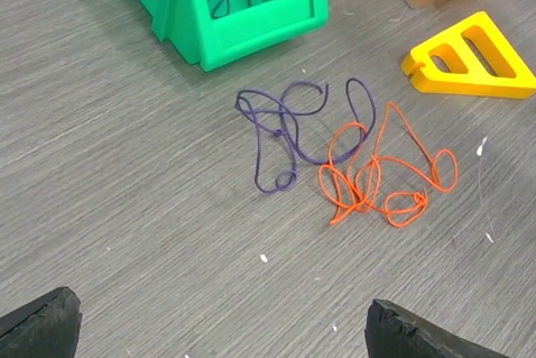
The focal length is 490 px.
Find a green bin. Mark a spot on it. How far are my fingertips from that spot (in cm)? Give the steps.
Where the fingertips would meet: pixel (222, 310), depth ≈ 14.9 cm
Green bin: pixel (286, 12), depth ≈ 35.3 cm
Forward = object depth - fingertip depth = 35.3 - 14.9 = 20.4 cm
Right of the fingertips ≈ 4.3 cm
Down from the fingertips ≈ -19.2 cm
Total distance = √(forward² + right² + down²) = √(20.4² + 4.3² + (-19.2)²) = 28.3 cm
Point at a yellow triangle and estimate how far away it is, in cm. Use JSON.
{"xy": [468, 80], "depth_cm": 41.7}
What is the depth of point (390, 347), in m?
0.126
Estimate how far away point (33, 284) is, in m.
0.266
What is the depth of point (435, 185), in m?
0.376
